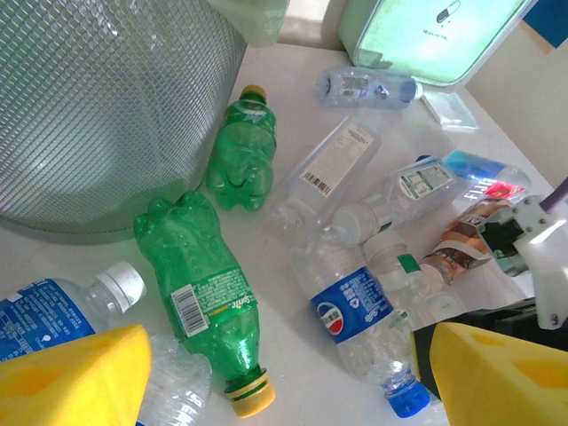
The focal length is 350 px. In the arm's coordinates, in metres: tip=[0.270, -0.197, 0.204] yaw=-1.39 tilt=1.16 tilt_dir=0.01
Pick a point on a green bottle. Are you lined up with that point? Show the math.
Green bottle: at (200, 266)
Where the gripper would land, going straight down: (201, 421)
Error right in the image ~ -0.018 m
Error up in the image ~ 0.088 m
Image right, in the arm's axes = (cos(yaw), sin(yaw)) = (cos(-1.39), sin(-1.39)) = (0.180, -0.984)
Image up, in the arm's axes = (-sin(yaw), cos(yaw)) = (0.984, 0.180)
Move = error right * image right + error up * image up = -0.018 * (0.180, -0.984) + 0.088 * (0.984, 0.180) = (0.083, 0.034) m
New position = tip + move = (0.270, -0.197) + (0.083, 0.034) = (0.353, -0.163) m
Length of the move = sqrt(0.083**2 + 0.034**2) = 0.090 m
Lined up (within 0.02 m)? 0.090 >= 0.02, so no
